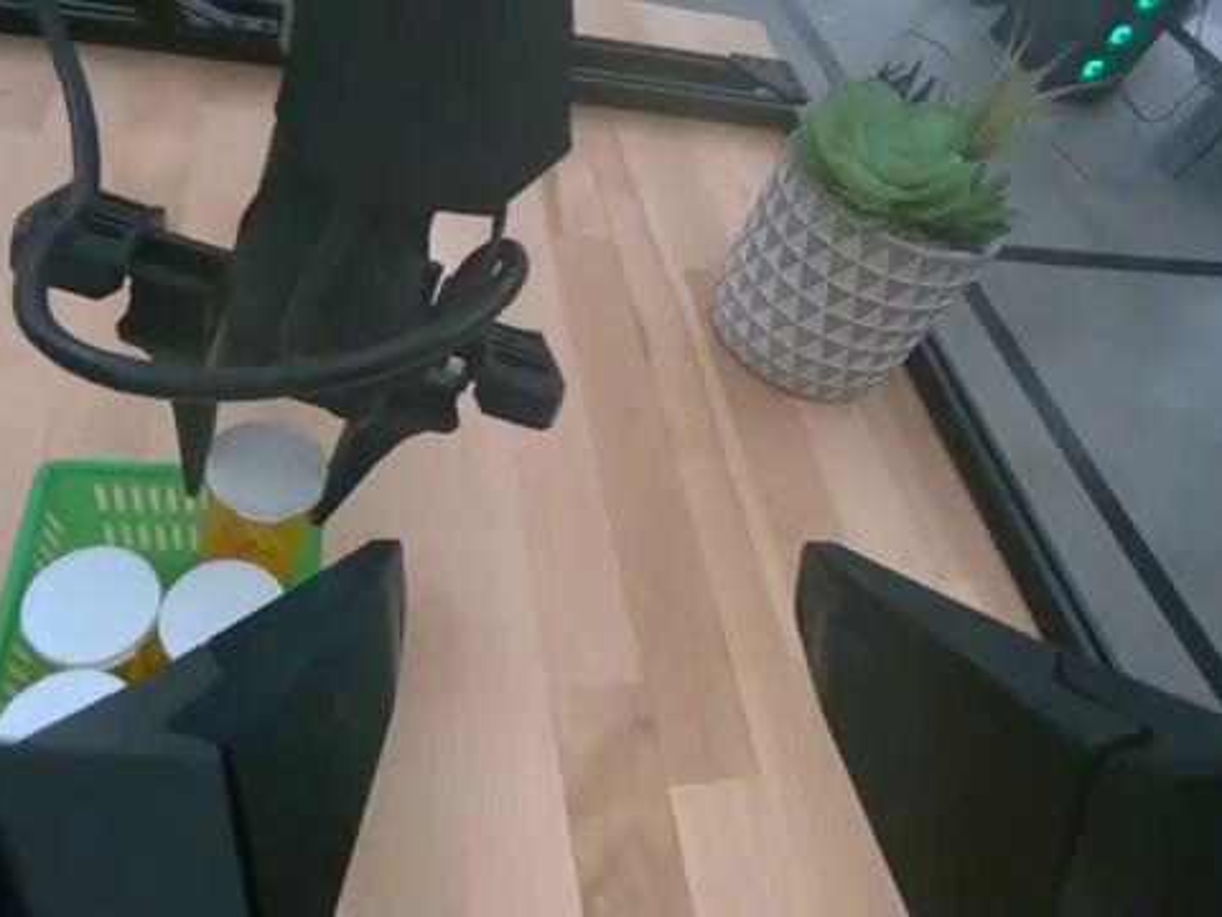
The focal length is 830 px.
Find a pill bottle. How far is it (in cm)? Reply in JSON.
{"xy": [263, 467], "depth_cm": 30.9}
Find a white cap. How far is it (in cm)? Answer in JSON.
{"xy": [225, 589], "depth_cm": 30.4}
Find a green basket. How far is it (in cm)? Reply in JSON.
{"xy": [100, 500], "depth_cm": 33.2}
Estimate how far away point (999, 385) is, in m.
2.045
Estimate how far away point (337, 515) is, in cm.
41.1
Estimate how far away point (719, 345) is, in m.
0.545
